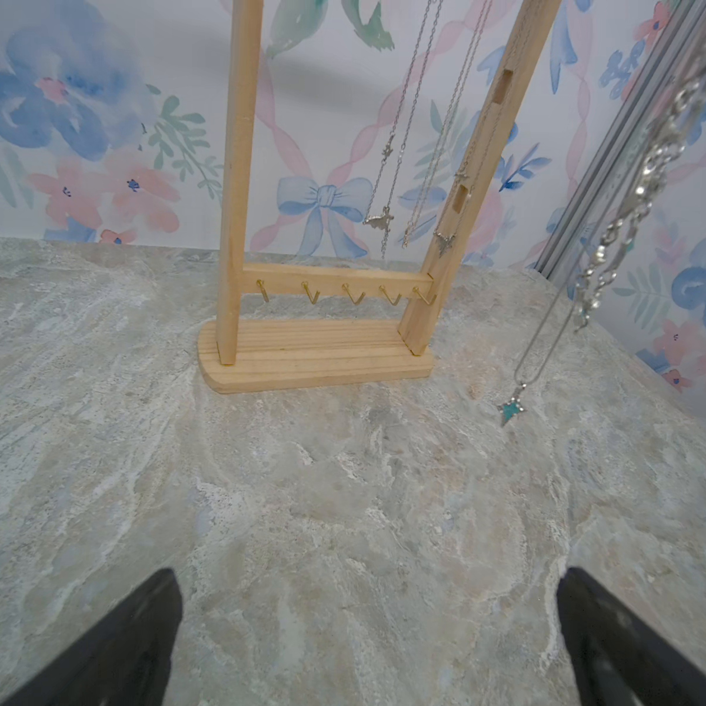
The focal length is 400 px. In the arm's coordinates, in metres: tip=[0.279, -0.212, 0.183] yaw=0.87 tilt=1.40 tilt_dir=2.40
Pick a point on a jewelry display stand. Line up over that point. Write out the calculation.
Jewelry display stand: at (256, 356)
Spot straight below the gripper: below the image
Error right in the image ≈ -0.073 m
Error up in the image ≈ 0.257 m
Image right, in the arm's axes = (cos(yaw), sin(yaw)) = (cos(0.87), sin(0.87)) = (0.645, 0.764)
Image up, in the arm's axes = (-sin(yaw), cos(yaw)) = (-0.764, 0.645)
Move = error right × image right + error up × image up = -0.073 × (0.645, 0.764) + 0.257 × (-0.764, 0.645) = (-0.243, 0.110) m
Goal = tip + move = (0.279, -0.212) + (-0.243, 0.110) = (0.036, -0.102) m
Length of the move = √((-0.243)² + 0.110²) = 0.267 m
Already lined up (within 0.02 m)? 0.267 ≥ 0.02, so no
